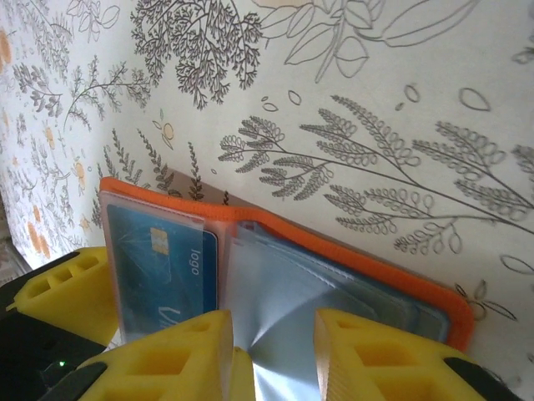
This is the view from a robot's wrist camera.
Q: Please state the horizontal and vertical adjustment that aligns the gripper's axis with the orange folding card holder at pixel column 427, row 291. (in centimeters) Answer in a sentence.
A: Go 4.0 cm to the right and 1.5 cm up.
Q: The blue credit card at pixel column 163, row 258, left or right of the fingertips, and how much (centimeters)? Tell me briefly.
A: Estimate: 4.3 cm to the left.
Q: Going 6.3 cm along the direction the fingers point: short of the blue credit card at pixel column 163, row 258 still?
A: no
